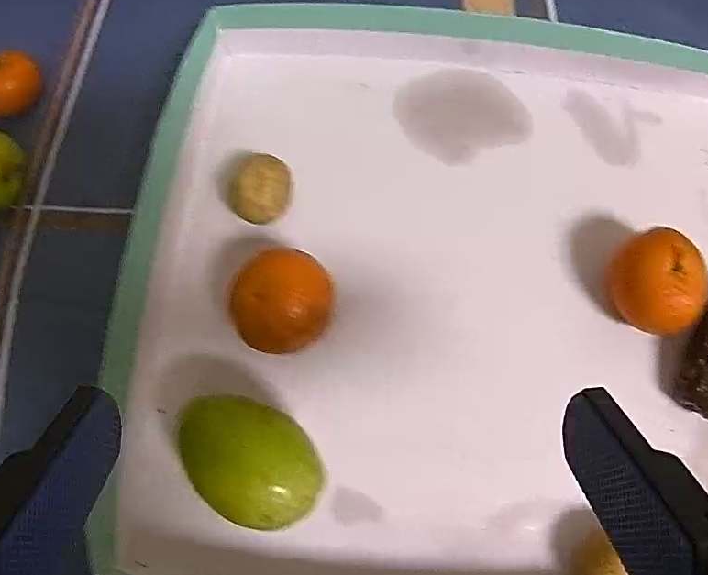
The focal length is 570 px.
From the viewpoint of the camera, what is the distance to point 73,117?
0.239 m

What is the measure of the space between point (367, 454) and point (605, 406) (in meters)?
0.109

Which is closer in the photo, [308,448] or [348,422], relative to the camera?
[308,448]

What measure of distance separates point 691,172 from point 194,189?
222 millimetres

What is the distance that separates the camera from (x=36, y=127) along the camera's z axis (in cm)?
23.8

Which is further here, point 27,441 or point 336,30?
point 336,30

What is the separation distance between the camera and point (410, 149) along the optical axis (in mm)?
227

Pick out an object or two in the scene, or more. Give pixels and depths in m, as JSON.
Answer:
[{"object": "white tray", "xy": [524, 36], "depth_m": 0.223}]

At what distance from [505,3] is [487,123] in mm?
76

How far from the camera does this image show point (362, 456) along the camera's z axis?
0.623 ft

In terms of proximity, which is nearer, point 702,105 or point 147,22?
point 702,105

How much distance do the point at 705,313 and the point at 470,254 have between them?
0.320 ft

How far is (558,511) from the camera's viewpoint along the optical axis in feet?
0.595

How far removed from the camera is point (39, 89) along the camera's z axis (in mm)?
242

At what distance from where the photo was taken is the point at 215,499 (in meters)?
0.161

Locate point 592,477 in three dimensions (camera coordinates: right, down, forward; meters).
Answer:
(0.045, 0.037, 0.096)

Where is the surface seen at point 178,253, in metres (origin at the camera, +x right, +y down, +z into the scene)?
(-0.069, -0.013, 0.213)

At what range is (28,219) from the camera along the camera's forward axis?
22.3cm
